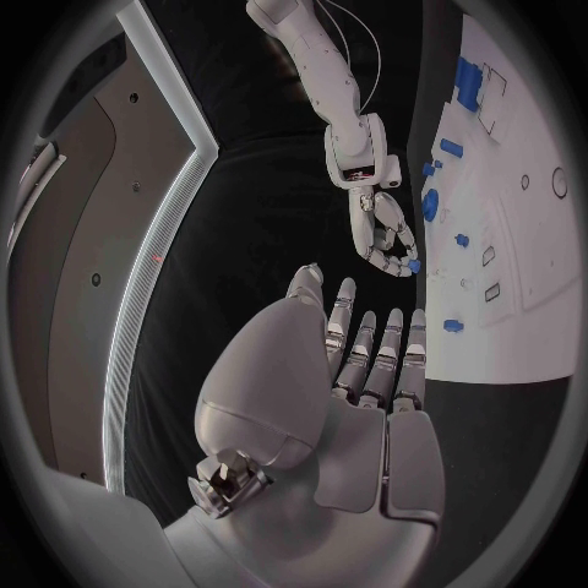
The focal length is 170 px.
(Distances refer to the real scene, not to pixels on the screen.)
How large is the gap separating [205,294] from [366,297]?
80.8 cm

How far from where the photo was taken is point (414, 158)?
1.325ft

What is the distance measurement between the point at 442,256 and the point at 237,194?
1094 mm

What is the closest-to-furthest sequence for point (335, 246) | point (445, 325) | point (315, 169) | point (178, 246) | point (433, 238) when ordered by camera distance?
point (445, 325) < point (433, 238) < point (335, 246) < point (315, 169) < point (178, 246)

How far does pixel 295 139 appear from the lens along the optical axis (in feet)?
3.135

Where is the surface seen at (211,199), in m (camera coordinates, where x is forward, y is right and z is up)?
(1.071, -0.647, 0.569)

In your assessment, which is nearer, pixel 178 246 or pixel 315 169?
pixel 315 169

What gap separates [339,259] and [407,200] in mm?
427

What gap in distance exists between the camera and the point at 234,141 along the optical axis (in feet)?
3.984

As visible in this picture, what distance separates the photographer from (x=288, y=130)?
3.329ft

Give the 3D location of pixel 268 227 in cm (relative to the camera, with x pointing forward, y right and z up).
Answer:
(79.4, -14.3, 26.5)

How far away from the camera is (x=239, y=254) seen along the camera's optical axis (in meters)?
0.814

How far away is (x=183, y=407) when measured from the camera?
2.343ft

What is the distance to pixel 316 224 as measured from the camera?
707 millimetres

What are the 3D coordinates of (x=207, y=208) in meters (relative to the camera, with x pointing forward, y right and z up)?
(1.054, -0.660, 0.499)

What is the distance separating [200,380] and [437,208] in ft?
3.436

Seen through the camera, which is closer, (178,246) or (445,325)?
(445,325)

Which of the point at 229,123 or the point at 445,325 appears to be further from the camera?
the point at 229,123

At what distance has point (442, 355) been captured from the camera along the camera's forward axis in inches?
8.00

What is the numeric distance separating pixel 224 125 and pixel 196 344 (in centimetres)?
147.1

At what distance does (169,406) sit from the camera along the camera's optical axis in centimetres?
74.2

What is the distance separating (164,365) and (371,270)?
1.243 meters

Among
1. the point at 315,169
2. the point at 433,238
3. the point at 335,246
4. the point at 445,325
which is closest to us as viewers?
the point at 445,325
